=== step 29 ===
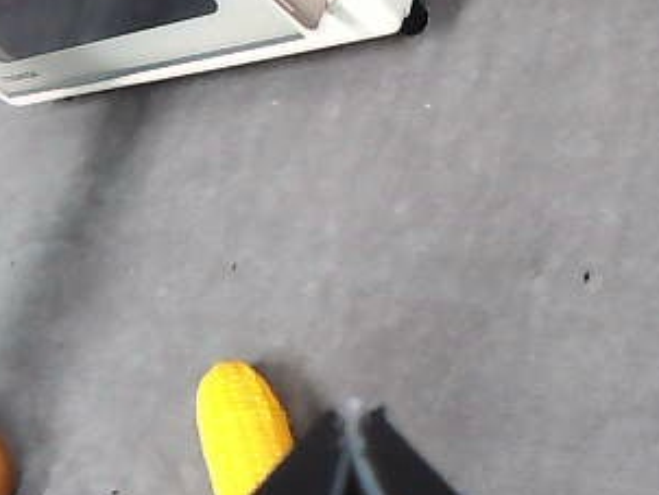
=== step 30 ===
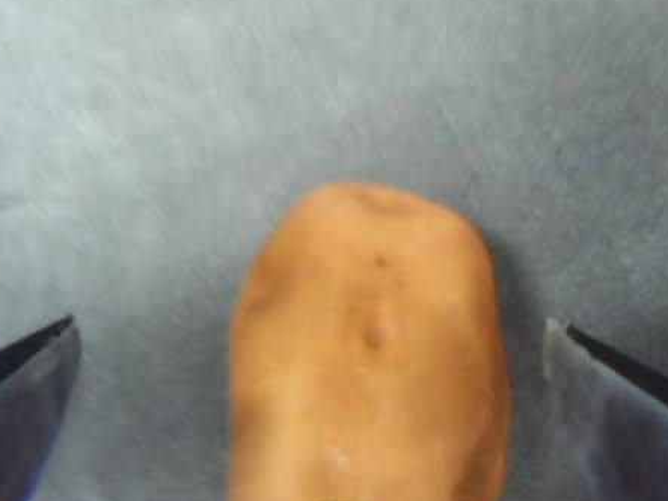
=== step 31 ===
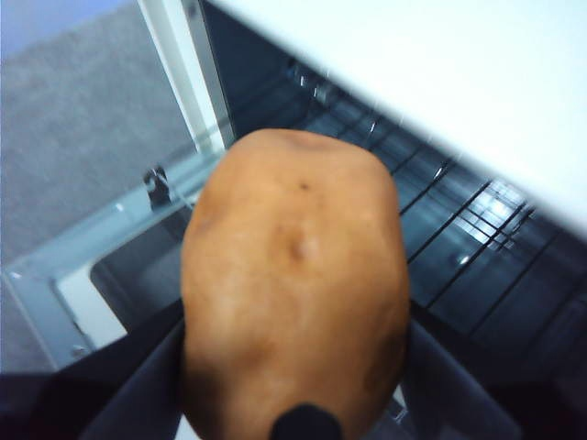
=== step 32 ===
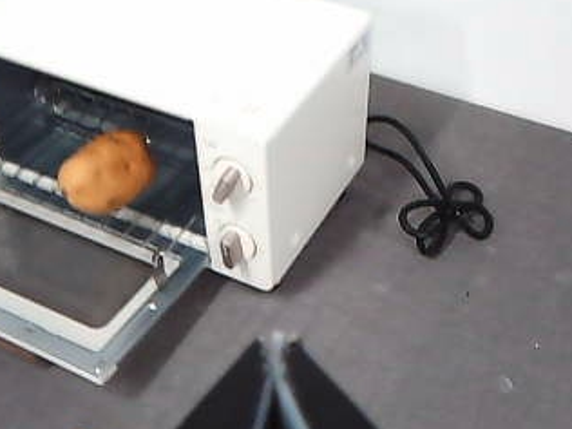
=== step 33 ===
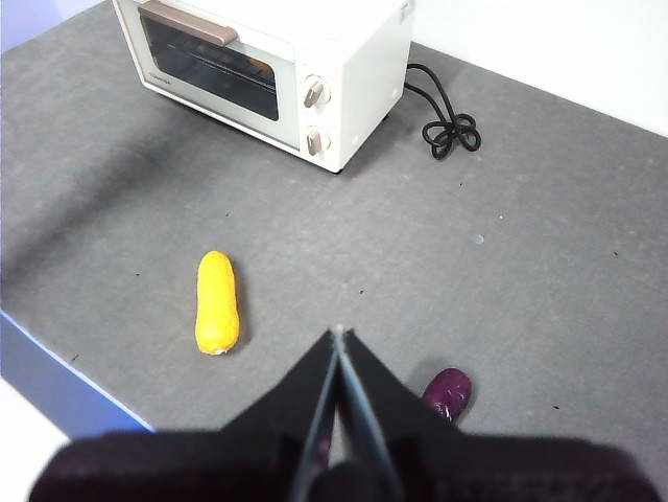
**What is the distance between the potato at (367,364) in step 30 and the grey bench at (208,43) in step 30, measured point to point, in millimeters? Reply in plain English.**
About 126 mm apart.

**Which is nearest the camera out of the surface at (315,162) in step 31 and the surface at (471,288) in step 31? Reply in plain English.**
The surface at (315,162) in step 31.

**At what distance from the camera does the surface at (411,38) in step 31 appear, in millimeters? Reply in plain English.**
That's 130 mm.

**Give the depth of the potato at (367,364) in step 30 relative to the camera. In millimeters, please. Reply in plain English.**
128 mm from the camera.

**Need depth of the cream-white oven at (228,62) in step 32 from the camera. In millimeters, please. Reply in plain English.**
That's 673 mm.

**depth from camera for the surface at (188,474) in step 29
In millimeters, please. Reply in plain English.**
I'd say 506 mm.

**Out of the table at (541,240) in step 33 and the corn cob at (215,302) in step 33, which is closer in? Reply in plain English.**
The corn cob is in front.

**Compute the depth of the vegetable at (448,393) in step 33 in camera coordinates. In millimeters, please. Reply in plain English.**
It's 470 mm away.

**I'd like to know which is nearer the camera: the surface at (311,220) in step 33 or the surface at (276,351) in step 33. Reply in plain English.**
That would be the surface at (276,351) in step 33.

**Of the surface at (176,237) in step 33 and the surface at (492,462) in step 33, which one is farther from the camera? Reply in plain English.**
The surface at (176,237) in step 33 is further away.

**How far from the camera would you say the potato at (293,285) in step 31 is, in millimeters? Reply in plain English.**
Around 83 mm.

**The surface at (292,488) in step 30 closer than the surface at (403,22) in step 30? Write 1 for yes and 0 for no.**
1

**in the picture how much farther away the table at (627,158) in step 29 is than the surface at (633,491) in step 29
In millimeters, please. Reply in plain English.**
Looks like 69 mm.

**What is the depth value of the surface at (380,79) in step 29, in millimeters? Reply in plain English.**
Depth: 557 mm.

